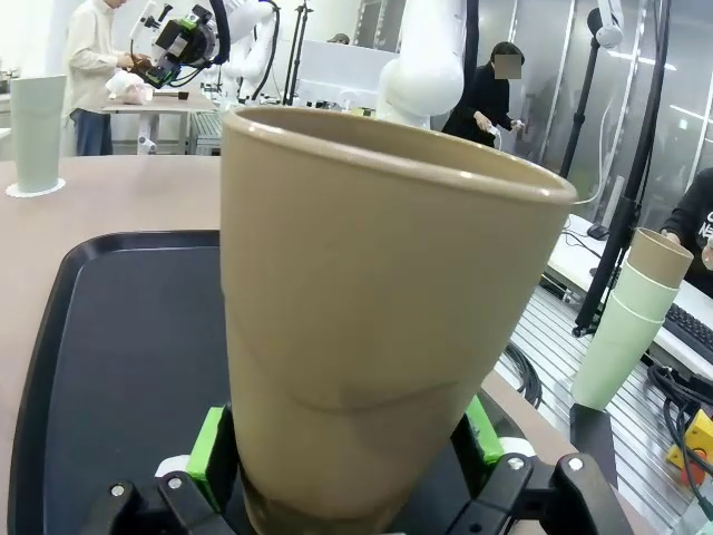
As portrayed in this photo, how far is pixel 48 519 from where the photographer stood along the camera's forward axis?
112 millimetres

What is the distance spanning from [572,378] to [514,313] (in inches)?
22.50

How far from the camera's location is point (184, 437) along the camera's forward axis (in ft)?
0.58

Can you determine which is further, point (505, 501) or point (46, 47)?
point (46, 47)

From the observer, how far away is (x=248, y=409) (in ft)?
0.30

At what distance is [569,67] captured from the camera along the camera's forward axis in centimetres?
234.9

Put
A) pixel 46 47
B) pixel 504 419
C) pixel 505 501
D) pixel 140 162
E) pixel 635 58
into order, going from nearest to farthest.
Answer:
pixel 505 501 → pixel 504 419 → pixel 140 162 → pixel 635 58 → pixel 46 47

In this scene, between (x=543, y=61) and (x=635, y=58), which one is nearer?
(x=635, y=58)

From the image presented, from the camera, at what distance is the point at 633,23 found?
1.83 meters

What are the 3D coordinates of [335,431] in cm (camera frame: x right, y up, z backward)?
(-0.3, -3.3, -8.1)

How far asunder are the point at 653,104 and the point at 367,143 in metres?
0.50

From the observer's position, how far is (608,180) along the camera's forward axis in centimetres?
224.3

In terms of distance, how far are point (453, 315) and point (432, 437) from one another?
0.125 feet

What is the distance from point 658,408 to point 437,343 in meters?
0.66

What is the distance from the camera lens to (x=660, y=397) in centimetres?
51.0

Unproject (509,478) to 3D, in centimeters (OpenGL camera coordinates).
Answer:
(4.2, -5.3, -9.1)

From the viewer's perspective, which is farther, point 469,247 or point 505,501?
point 505,501

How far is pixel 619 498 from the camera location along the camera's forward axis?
167mm

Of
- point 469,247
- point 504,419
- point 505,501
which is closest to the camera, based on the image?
point 469,247

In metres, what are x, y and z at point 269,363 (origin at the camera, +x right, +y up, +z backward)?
(-0.016, -0.017, -0.078)

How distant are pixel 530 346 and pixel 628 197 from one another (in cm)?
28.0

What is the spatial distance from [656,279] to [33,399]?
566 millimetres

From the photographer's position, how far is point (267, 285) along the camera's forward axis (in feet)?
0.23
